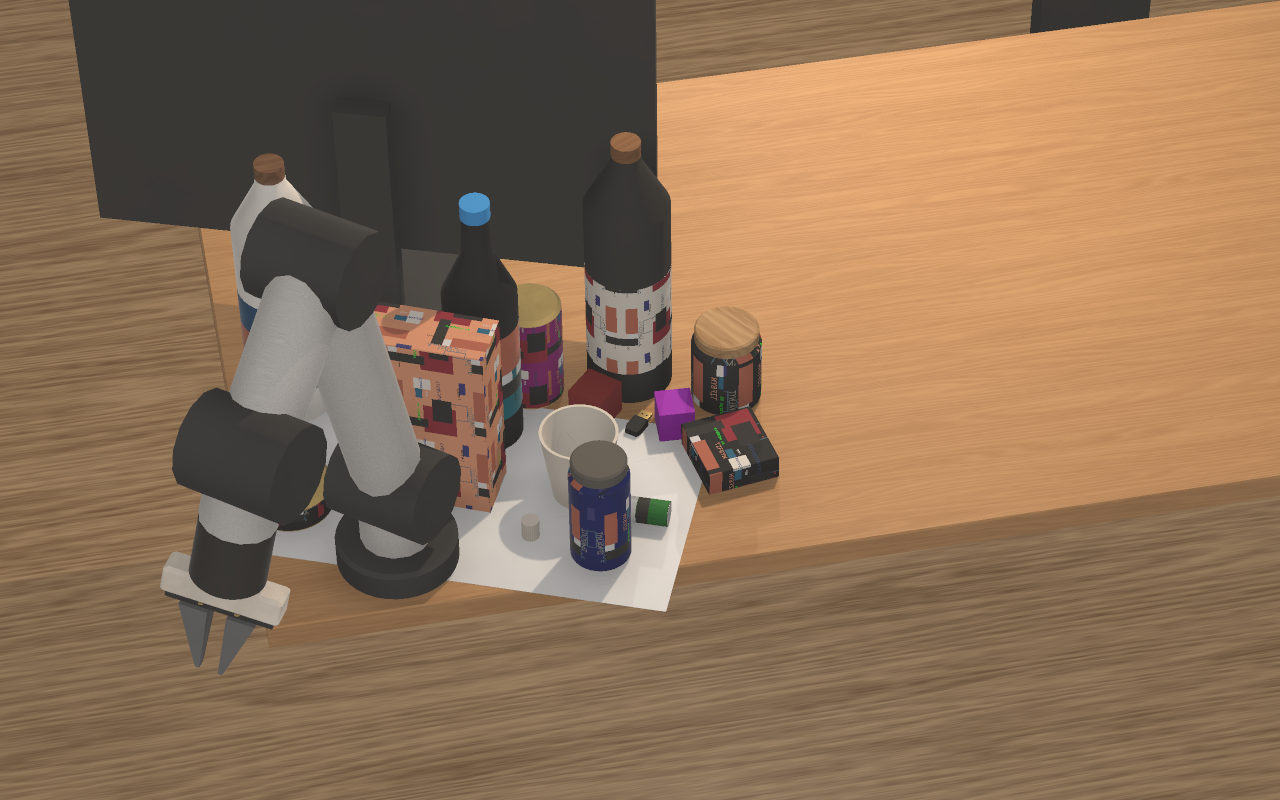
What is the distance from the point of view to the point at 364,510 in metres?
3.567

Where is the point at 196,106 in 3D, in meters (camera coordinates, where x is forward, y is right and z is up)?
(3.789, -0.452, 0.299)

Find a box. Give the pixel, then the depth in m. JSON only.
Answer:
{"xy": [729, 450], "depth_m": 3.731}

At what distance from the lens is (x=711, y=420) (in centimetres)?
376.3

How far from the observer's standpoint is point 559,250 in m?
3.842

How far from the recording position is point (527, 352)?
12.328 ft

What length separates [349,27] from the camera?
368.4cm

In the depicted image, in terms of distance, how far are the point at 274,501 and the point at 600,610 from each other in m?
1.614

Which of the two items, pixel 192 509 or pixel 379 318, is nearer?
pixel 379 318

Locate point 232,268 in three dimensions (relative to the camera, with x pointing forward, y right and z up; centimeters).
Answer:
(398.2, -43.6, 14.1)

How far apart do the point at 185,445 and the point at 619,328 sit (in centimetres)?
67.5

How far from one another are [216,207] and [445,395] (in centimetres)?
41.8

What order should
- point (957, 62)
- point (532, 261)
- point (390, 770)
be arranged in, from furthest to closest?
point (390, 770), point (957, 62), point (532, 261)

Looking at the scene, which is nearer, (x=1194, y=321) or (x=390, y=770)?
(x=1194, y=321)

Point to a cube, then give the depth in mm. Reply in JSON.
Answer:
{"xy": [597, 392], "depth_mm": 3778}

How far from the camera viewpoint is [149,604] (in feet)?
15.694

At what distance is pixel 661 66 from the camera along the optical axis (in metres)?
5.575

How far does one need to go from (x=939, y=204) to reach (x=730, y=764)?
2.870 ft

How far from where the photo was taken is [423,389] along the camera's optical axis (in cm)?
361.4
